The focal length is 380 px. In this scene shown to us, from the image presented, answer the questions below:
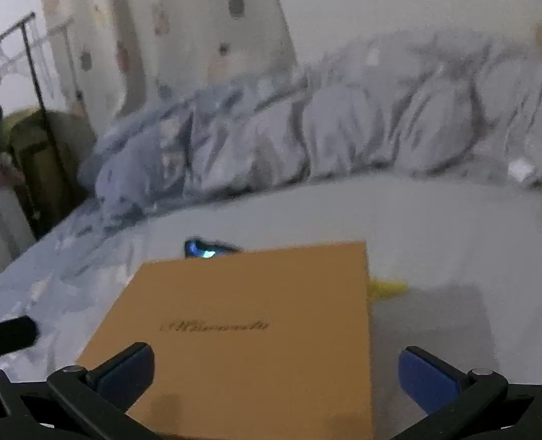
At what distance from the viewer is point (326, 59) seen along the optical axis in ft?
4.161

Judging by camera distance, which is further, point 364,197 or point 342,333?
point 364,197

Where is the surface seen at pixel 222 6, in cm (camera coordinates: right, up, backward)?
(-19.1, 83.7, -131.4)

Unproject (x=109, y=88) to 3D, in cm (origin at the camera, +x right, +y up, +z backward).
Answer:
(-71.1, 59.5, -150.9)

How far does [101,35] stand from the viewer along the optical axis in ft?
4.647

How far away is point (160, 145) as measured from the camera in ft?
3.505

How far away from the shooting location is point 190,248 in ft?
2.270

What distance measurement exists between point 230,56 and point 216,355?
1328mm

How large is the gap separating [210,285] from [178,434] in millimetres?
188

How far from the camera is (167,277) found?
438 millimetres

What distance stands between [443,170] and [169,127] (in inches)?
30.72

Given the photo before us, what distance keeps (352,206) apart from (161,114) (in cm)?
88.3

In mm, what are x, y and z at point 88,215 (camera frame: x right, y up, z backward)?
(-606, 24, -1166)

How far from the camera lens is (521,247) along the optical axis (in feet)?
1.714

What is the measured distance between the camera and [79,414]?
0.064 meters

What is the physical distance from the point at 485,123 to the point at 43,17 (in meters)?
1.919

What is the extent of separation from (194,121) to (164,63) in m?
0.514

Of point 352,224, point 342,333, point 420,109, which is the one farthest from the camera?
point 420,109

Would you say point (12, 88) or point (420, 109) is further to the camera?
point (12, 88)

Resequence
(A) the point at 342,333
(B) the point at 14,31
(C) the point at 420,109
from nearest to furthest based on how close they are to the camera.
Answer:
(A) the point at 342,333 < (C) the point at 420,109 < (B) the point at 14,31

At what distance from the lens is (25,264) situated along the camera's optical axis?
950mm

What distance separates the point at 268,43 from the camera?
1345 mm
